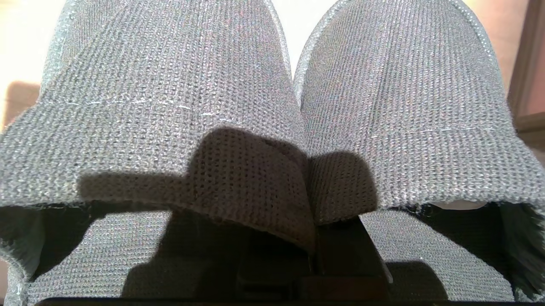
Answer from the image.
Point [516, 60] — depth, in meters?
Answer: 0.61
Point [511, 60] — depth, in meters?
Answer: 0.60
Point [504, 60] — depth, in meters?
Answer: 0.61
